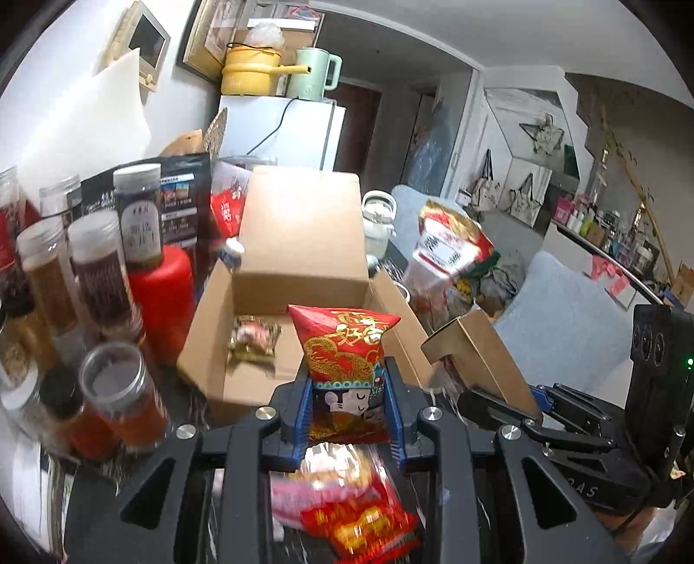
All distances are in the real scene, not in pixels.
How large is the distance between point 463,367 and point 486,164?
2299mm

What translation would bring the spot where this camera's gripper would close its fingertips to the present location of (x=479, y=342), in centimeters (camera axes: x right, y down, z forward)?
(8.2, -0.5, 1.7)

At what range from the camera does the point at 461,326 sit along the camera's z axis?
14.8 cm

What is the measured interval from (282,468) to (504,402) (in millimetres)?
126

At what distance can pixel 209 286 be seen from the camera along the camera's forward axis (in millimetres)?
317

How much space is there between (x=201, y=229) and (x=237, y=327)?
173mm

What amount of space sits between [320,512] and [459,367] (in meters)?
0.19

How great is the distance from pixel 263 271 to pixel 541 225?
112.39 inches

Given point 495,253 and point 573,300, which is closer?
point 573,300

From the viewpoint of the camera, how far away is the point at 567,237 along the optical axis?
1.26 m

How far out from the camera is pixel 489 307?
1.87 metres

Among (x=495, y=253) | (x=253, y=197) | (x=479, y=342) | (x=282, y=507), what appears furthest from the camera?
(x=495, y=253)

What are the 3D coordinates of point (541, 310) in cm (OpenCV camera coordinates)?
(58.4, 5.0, 63.8)

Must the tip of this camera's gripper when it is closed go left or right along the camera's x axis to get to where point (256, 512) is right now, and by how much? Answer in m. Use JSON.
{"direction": "left", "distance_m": 0.019}

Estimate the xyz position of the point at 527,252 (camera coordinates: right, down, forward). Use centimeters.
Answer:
(155.2, -34.8, 187.3)

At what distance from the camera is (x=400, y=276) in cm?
71.9

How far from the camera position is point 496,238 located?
2.18 meters

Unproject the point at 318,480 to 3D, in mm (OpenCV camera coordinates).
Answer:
(-28, 192, 225)

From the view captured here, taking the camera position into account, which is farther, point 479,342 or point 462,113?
point 462,113

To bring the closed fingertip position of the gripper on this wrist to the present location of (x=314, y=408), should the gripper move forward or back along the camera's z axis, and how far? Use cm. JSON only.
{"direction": "back", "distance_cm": 3.0}

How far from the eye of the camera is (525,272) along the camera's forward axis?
1784 millimetres

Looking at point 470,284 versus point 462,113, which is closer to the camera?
point 462,113

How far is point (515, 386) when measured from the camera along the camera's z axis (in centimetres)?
14.2

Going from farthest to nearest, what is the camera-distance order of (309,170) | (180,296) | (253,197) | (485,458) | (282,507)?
1. (309,170)
2. (253,197)
3. (180,296)
4. (282,507)
5. (485,458)

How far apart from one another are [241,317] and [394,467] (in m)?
0.34

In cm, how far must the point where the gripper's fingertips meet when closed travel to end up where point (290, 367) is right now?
27.2

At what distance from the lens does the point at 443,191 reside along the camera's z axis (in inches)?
75.85
